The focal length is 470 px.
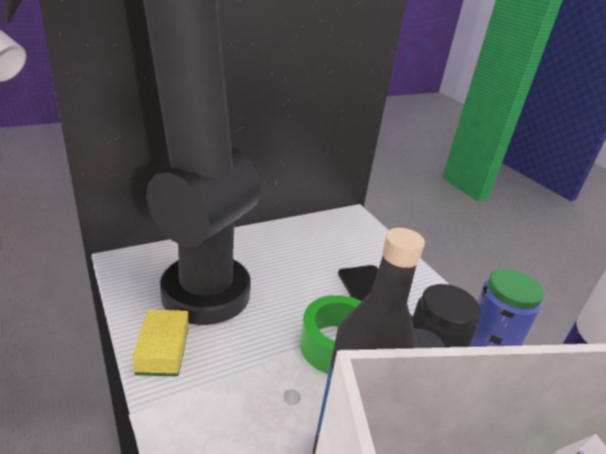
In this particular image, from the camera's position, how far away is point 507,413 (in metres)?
0.44

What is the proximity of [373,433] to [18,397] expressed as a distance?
137.0cm

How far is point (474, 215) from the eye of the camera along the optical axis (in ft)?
8.66

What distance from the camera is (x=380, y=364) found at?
1.231 feet

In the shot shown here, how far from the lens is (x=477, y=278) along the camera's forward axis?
214.3 cm

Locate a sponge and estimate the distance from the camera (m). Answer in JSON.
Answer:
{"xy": [161, 343], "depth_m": 0.596}

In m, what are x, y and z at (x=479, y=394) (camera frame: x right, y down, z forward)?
(0.157, 0.149, 0.416)

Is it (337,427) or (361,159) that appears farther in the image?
(361,159)

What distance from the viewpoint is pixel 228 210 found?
1.966 ft

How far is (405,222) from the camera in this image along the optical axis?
248.9cm

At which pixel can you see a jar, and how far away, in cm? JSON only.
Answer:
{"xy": [507, 308], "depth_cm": 63.0}

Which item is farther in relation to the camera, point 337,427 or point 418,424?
point 418,424

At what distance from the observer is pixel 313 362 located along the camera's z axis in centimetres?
63.0

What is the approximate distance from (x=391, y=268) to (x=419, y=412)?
14.7 centimetres

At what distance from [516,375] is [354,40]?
606 millimetres

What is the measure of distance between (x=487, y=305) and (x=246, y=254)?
1.320ft

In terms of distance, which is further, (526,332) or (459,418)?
(526,332)

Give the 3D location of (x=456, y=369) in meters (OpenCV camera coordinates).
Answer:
(0.128, 0.119, 0.392)

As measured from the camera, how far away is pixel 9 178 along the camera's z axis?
2.43 m

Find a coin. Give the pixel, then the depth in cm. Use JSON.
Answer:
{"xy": [292, 396], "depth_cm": 58.9}
